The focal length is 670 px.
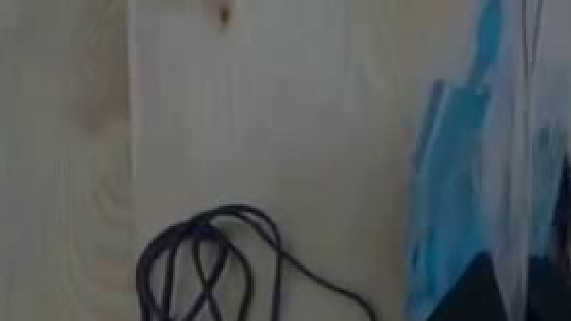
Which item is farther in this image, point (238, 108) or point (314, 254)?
point (238, 108)

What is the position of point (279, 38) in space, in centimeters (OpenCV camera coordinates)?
(-0.1, -4.7, 26.7)

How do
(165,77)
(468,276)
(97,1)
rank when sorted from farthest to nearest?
(97,1), (165,77), (468,276)

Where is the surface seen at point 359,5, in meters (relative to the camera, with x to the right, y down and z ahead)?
(0.030, -0.061, 0.265)

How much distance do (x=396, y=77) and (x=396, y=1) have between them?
35mm

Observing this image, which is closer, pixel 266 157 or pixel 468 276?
pixel 468 276

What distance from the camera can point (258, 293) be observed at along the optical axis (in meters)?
0.228

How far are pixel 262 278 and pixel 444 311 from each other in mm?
153

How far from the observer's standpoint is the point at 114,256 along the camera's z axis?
0.245m

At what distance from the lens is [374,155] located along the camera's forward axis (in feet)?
0.782

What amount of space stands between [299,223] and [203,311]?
0.139 feet

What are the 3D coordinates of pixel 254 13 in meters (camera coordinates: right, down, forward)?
(-0.011, -0.058, 0.274)

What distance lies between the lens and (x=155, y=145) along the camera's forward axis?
0.259 m

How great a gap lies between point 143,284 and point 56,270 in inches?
1.25

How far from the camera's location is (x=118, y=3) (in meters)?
0.289

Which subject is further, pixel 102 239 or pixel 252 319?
pixel 102 239

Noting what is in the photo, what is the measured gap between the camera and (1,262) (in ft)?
0.832

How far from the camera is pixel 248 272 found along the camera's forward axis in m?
0.230

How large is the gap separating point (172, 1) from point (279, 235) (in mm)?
111

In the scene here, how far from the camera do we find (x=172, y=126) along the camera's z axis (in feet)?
0.855

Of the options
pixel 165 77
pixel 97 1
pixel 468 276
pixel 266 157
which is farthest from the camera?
pixel 97 1

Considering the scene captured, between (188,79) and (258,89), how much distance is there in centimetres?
2.8

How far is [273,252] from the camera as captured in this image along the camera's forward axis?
233mm
